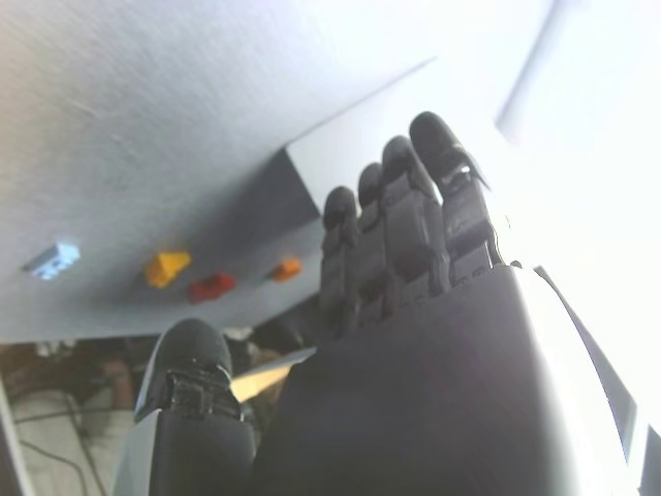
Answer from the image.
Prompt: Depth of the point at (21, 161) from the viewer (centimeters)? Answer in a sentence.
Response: In this image, the depth of the point at (21, 161) is roughly 17.3 cm.

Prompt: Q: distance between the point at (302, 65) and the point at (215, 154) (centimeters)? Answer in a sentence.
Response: The distance separating the point at (302, 65) and the point at (215, 154) is roughly 8.6 cm.

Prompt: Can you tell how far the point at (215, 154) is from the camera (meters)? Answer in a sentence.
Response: Seen from the camera, the point at (215, 154) lies at a depth of 0.242 m.

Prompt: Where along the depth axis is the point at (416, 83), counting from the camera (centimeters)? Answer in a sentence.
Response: The camera is separated from the point at (416, 83) by 26.3 cm.

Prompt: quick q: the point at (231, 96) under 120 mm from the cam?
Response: Nope.

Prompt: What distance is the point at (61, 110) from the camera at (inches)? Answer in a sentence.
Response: The point at (61, 110) lies at roughly 6.3 in from the camera.

